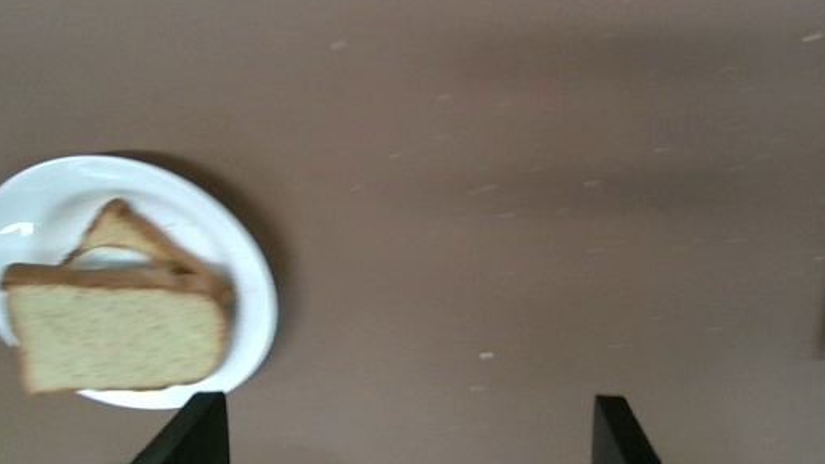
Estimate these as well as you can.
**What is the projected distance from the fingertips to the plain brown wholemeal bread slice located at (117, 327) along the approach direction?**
Around 10.9 in.

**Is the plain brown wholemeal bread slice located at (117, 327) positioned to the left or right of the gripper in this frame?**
Left.

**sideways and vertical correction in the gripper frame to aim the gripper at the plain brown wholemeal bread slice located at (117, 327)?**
Left 9.2 in / down 3.0 in.

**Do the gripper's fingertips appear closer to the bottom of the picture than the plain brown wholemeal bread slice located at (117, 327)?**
Yes.

